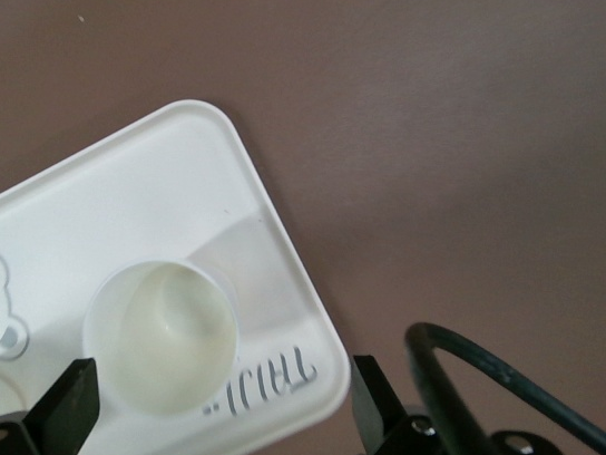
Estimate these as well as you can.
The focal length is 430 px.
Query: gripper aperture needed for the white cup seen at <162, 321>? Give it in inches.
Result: Best guess: 3.7in.
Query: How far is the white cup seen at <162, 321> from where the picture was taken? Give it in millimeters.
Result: About 287mm from the camera.
